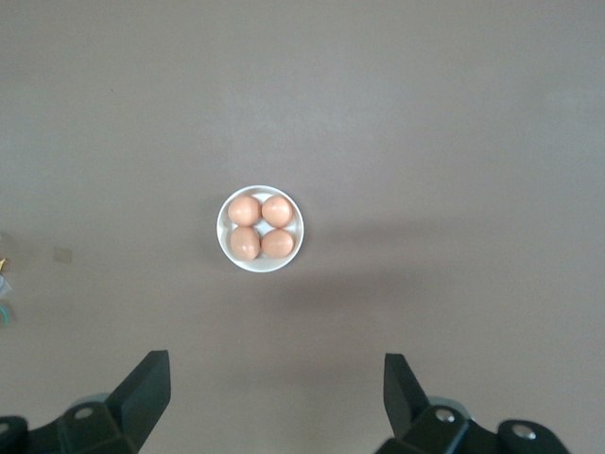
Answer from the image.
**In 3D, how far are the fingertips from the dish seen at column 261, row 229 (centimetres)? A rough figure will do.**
37 cm

